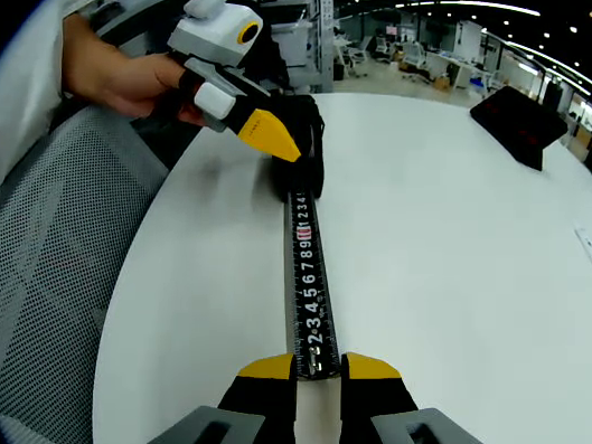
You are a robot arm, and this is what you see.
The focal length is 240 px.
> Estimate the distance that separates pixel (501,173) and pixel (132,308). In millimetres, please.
471 mm
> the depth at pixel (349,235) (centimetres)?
19.4 cm
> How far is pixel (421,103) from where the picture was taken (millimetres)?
431 mm
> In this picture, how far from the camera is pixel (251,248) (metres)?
0.194 m
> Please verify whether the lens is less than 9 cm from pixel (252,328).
nope
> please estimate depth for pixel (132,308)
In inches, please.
6.3 in
